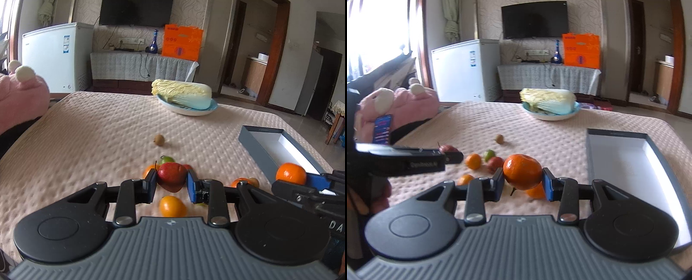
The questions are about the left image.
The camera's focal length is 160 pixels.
The red apple located at <172, 175> is roughly 2.7 centimetres across.
The red apple located at <172, 175> is at a depth of 13.7 centimetres.
The depth of the pink quilted cover located at <97, 133> is 33.2 centimetres.
